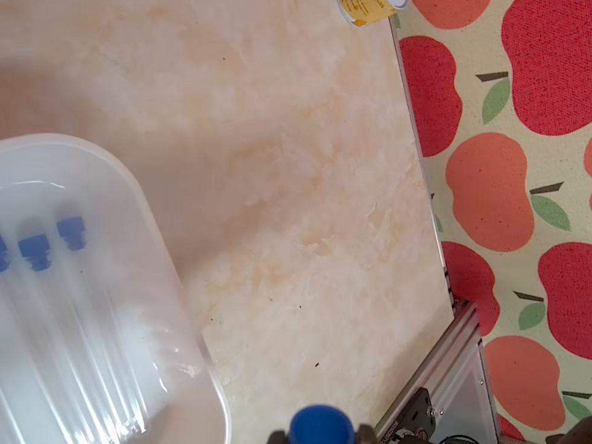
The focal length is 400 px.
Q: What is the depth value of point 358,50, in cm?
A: The camera is 52.0 cm from point 358,50.
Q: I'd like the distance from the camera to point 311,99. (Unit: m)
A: Close to 0.458 m.
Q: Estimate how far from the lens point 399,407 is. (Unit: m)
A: It's roughly 0.551 m from the lens.
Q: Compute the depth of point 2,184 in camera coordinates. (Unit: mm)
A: 254 mm.
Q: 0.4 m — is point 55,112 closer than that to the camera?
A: Yes
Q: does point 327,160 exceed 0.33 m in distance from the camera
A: Yes
